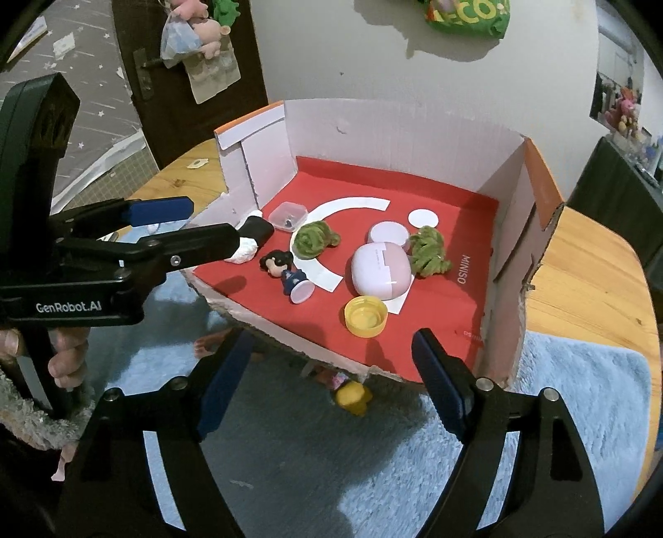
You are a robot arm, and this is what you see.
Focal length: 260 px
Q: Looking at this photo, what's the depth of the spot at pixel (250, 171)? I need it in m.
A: 0.266 meters
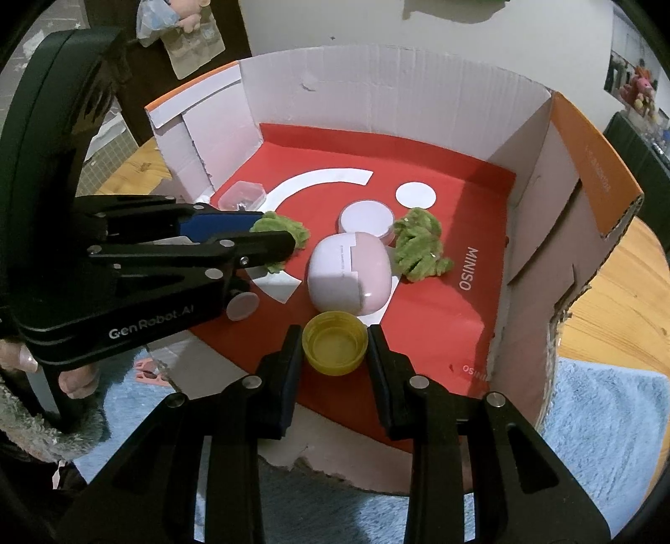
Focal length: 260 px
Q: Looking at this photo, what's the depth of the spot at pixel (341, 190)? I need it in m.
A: 0.207 meters
